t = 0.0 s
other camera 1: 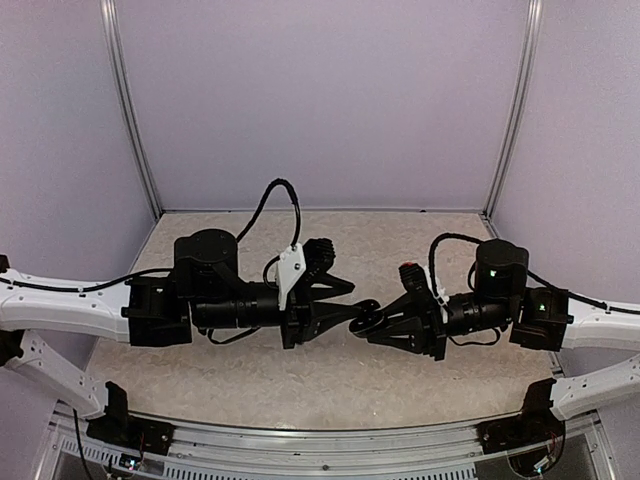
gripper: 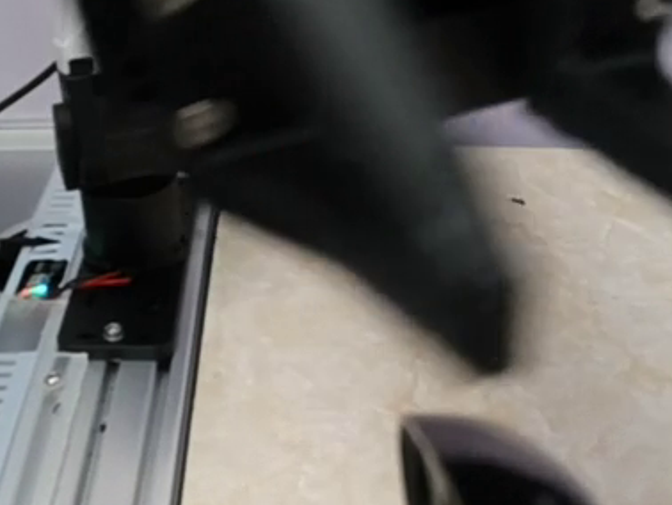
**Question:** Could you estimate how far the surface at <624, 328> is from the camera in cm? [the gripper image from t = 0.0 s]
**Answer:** 55.7cm.

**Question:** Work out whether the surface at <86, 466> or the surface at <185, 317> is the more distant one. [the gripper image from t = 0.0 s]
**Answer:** The surface at <185, 317>.

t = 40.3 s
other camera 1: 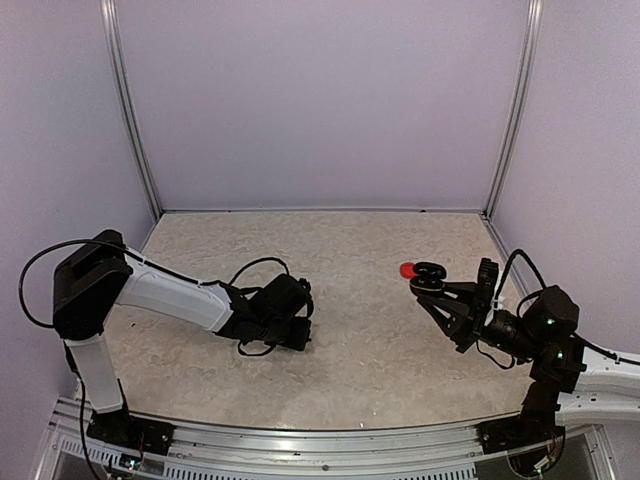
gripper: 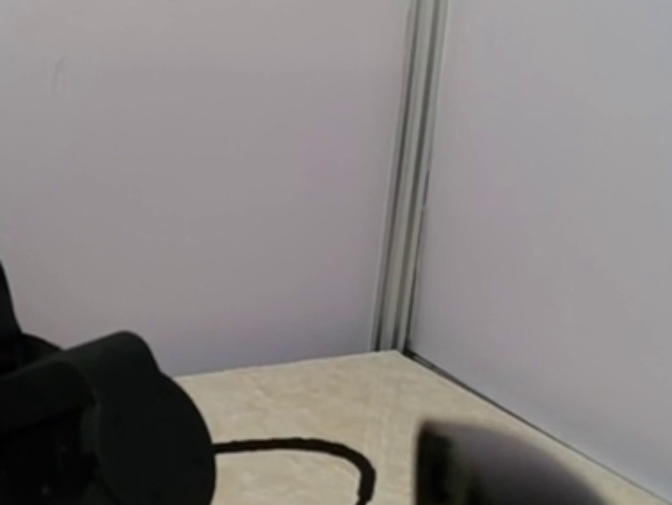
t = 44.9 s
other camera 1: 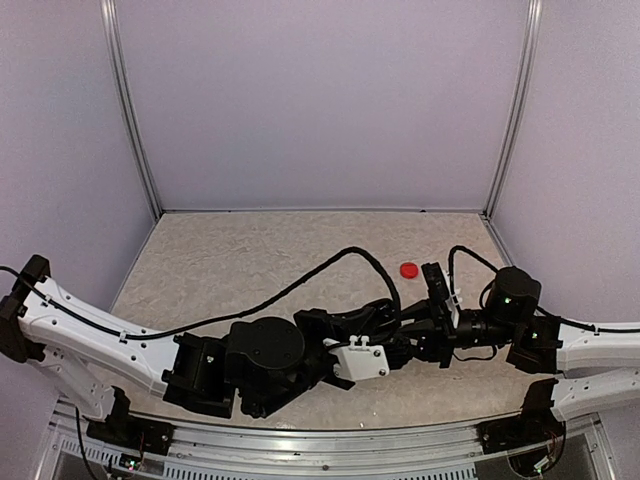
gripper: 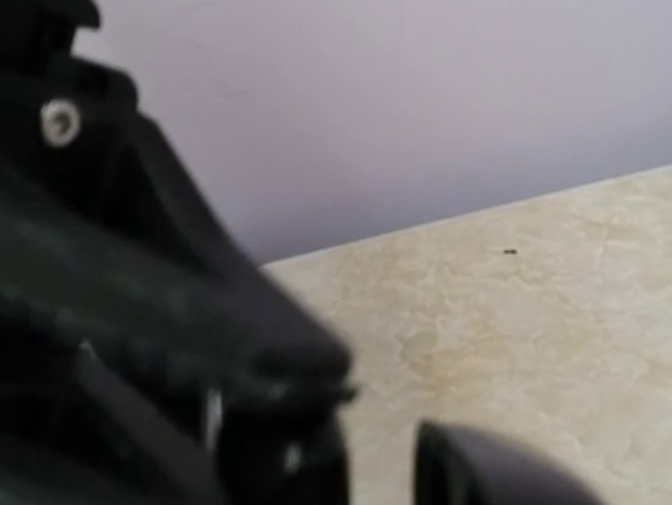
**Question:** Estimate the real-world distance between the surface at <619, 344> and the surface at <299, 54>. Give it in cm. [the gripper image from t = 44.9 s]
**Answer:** 36.5cm.

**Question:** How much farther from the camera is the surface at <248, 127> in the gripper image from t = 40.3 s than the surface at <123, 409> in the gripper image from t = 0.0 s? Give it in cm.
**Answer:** 44.7cm.

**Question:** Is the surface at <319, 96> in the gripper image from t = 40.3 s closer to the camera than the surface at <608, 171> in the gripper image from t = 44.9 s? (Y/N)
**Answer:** N.

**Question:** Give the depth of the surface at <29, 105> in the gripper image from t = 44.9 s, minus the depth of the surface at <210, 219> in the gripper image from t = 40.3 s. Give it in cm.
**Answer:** -80.8cm.

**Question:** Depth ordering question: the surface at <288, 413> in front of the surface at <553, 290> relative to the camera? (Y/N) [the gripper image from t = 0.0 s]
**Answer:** Y.

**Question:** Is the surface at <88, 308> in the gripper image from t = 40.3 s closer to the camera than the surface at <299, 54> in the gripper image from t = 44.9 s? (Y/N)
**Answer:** N.

